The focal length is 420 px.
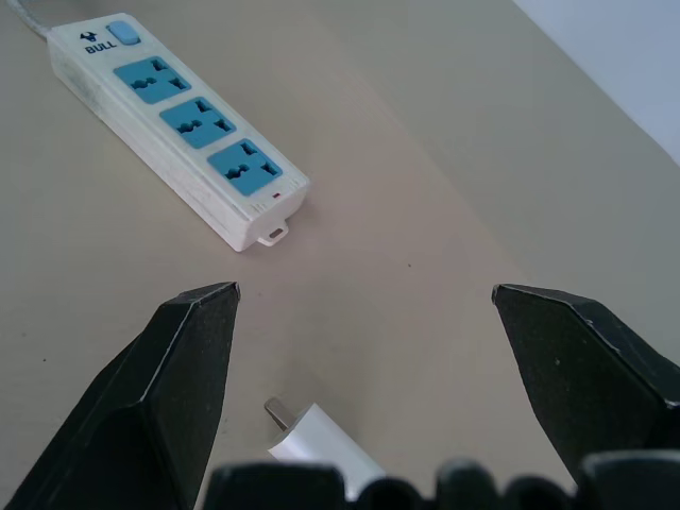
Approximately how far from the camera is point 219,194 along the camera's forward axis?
0.233 m

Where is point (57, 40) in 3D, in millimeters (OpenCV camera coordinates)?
(-160, -123, 239)

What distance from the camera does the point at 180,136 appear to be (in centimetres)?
23.6

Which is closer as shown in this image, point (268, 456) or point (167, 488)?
point (167, 488)

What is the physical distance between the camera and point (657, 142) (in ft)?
1.927

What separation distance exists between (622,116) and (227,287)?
68.9cm

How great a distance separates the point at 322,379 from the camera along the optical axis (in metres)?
0.232

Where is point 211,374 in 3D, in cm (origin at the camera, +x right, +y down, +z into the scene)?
(-2.4, 2.4, 8.2)

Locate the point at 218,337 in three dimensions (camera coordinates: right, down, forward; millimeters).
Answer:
(-24, 17, 87)

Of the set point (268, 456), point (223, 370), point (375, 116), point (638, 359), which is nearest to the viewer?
point (638, 359)

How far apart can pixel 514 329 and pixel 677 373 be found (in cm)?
3.5

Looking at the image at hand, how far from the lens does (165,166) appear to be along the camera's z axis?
0.809 ft

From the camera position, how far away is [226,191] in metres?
0.233

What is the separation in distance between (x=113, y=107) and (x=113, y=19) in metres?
0.061

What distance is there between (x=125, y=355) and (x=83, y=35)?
25.9 cm

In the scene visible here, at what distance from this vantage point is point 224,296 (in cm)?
9.1

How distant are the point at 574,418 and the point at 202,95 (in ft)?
0.837

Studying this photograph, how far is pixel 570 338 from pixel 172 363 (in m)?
0.067

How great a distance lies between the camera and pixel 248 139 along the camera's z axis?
0.830 ft

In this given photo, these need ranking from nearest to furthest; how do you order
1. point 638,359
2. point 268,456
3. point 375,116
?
point 638,359 < point 268,456 < point 375,116

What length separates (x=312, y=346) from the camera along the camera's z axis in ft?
0.789

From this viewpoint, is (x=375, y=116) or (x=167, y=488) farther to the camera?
(x=375, y=116)

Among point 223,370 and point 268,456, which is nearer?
point 223,370
